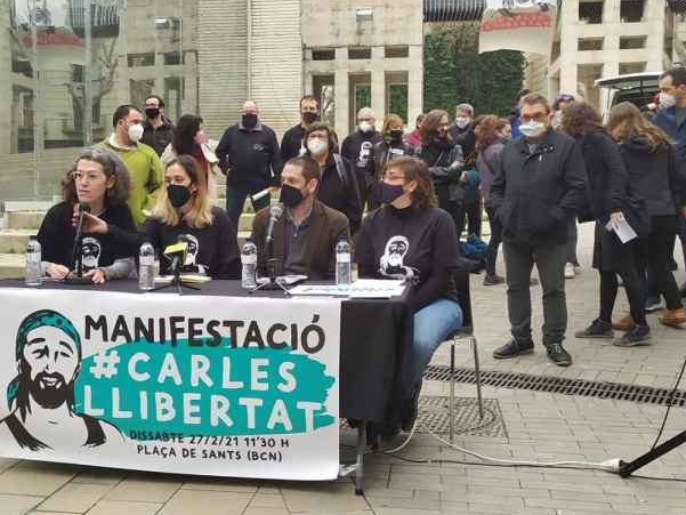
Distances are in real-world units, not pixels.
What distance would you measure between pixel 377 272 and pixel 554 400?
1.56 m

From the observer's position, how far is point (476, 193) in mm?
10557

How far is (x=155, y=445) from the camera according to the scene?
421 cm

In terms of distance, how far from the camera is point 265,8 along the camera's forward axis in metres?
20.1

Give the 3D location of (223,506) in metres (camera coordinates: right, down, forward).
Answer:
(-0.53, 1.09, 3.93)

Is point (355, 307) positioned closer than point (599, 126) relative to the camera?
Yes

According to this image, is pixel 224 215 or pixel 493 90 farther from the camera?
pixel 493 90

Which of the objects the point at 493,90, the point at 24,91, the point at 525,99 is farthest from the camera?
the point at 493,90

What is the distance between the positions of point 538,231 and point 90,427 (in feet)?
11.8

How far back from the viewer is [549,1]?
2380 centimetres

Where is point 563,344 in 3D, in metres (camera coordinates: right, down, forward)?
(1.74, 0.69, 7.31)

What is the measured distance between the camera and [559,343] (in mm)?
6746

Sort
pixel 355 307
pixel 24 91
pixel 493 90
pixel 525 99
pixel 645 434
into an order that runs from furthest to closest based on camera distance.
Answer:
pixel 493 90 → pixel 24 91 → pixel 525 99 → pixel 645 434 → pixel 355 307

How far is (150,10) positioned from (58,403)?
14.2 m

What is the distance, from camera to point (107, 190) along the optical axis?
5163 millimetres

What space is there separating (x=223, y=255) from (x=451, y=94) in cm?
3318

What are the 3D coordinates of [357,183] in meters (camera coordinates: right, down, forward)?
(0.13, -0.69, 8.38)

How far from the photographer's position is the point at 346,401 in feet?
13.5

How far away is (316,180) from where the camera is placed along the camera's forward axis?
5151mm

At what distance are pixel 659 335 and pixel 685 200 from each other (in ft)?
3.67

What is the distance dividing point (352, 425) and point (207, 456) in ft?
2.68

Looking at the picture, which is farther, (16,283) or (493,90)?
(493,90)

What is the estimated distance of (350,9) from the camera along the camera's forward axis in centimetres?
2195
